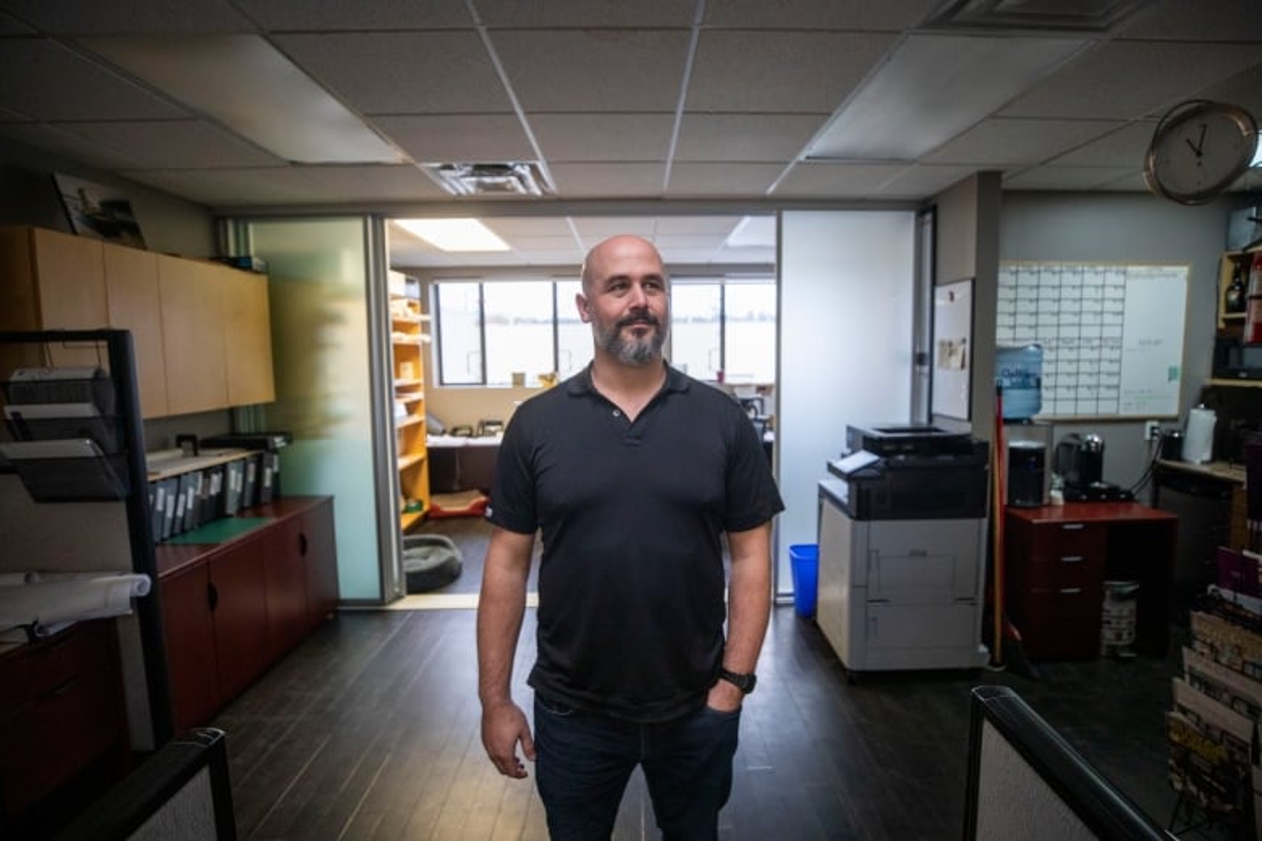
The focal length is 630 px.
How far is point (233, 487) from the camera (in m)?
3.254
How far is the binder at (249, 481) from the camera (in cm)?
341.0
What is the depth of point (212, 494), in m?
3.131
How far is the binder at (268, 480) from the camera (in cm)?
352.0
